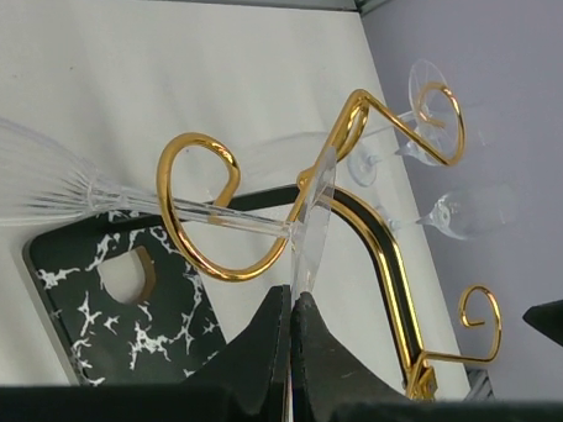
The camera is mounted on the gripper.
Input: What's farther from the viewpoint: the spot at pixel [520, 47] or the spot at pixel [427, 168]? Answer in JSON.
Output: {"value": "spot at pixel [427, 168]"}
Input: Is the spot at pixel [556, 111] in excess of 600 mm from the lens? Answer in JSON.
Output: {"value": true}
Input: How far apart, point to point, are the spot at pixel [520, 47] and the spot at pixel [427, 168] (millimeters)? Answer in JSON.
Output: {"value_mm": 245}
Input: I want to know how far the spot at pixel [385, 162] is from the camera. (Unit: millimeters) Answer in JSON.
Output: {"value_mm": 802}
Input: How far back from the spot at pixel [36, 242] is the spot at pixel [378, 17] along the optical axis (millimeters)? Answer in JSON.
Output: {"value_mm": 507}
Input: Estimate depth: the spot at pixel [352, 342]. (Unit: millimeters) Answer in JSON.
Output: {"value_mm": 656}
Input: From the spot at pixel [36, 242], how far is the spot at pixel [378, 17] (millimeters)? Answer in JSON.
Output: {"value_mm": 726}
